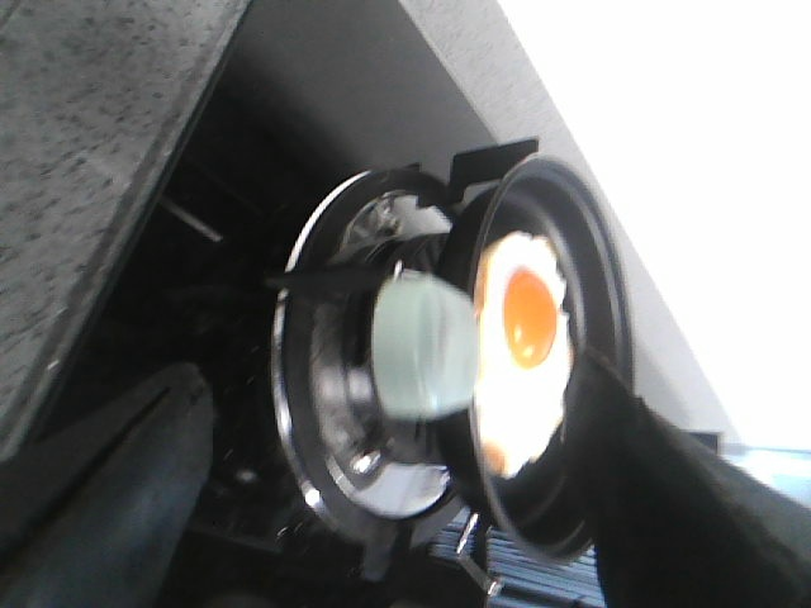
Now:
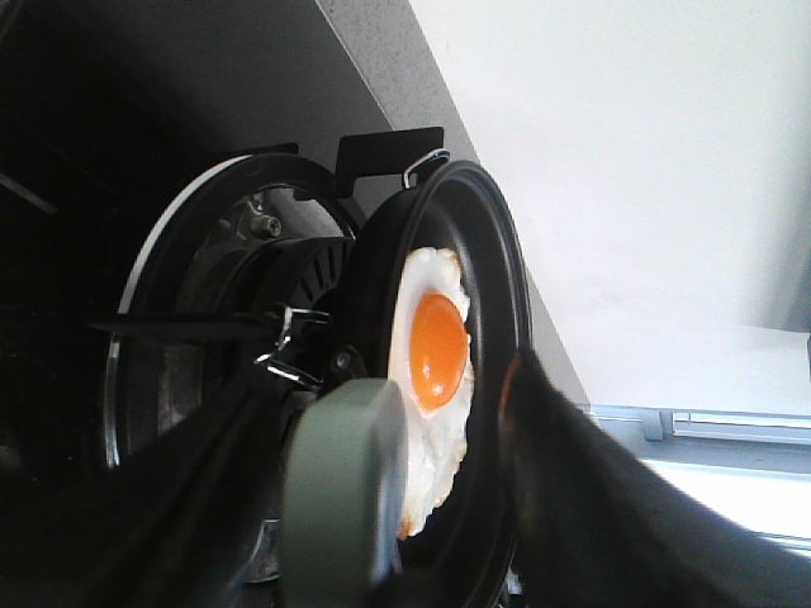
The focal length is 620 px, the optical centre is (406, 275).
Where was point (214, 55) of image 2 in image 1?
[352, 96]
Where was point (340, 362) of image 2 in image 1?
hidden
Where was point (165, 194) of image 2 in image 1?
[316, 199]
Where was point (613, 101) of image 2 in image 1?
[728, 113]
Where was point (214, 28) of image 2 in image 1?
[352, 77]
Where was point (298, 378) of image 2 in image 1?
hidden
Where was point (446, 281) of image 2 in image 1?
[537, 263]
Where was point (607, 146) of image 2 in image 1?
[729, 157]
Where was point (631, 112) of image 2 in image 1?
[748, 121]
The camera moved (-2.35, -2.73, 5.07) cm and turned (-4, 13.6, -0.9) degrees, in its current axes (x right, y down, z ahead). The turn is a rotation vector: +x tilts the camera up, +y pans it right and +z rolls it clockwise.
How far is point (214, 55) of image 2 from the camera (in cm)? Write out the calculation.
In image 1: (352, 96)
Lens distortion: small
Corrected for the turn = (352, 96) rotated by (4, -13.6, 0.9) degrees = (198, 35)
Shift in y = 35 - 55 = -20 px
Pixels from centre = 35 - 275 = -240 px
Depth = (focal length * move down - pixels from centre * move ahead) / shift = (620 * (-2.73) - (-240) * 5.07) / (-20) = (-1692.6 - (-1216.8)) / (-20) = -475.8 / (-20) = 23.8 cm
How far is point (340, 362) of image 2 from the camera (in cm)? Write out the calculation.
In image 1: hidden, so can't triangulate
Estimated depth ≈ 16.7 cm
